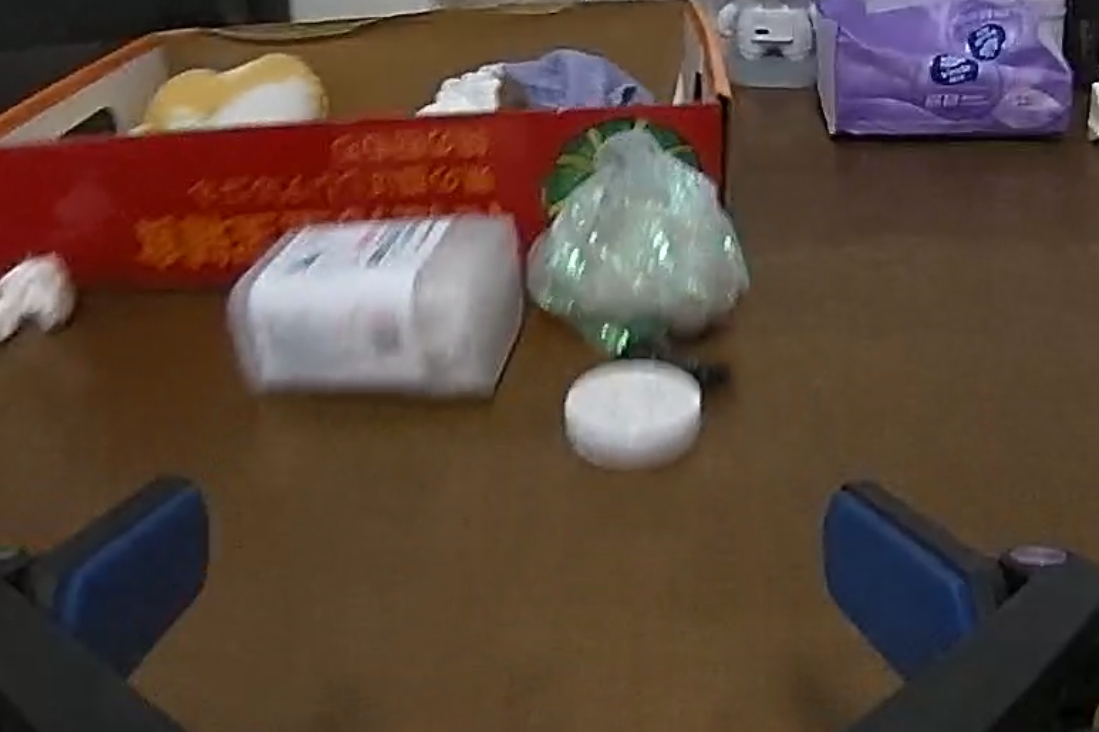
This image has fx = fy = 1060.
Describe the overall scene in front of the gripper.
An open gripper faces a brown tabletop with a labelled translucent container, a round white object and a shiny crinkled bag. Behind them is an open cardboard box with some soft-looking items inside, and a tissue pack sits at the back right.
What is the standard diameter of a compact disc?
12 centimetres
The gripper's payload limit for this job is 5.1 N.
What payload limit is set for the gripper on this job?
5.1 N
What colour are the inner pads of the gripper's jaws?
Blue
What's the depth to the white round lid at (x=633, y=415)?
Roughly 11.7 inches
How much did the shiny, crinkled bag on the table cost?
The photo doesn't show a price for the bag, so I can't tell.
